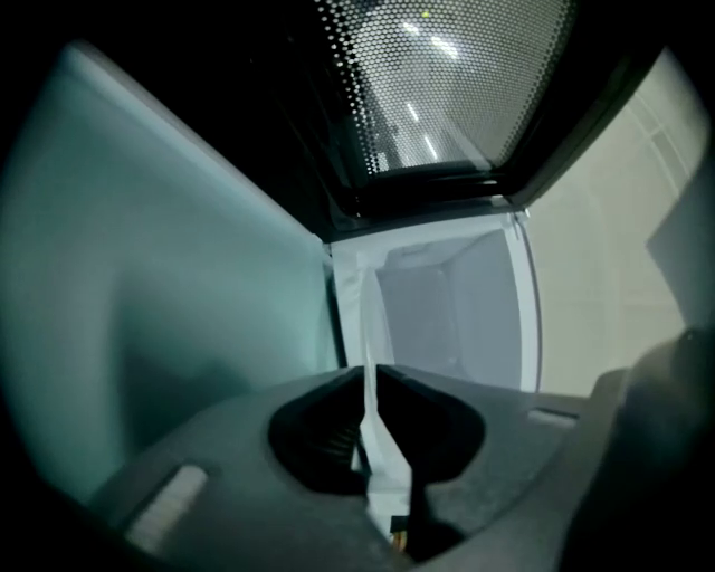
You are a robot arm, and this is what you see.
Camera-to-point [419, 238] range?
Roughly 0.186 m.

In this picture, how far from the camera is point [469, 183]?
Roughly 0.121 m.

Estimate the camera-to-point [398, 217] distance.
Roughly 0.148 m.

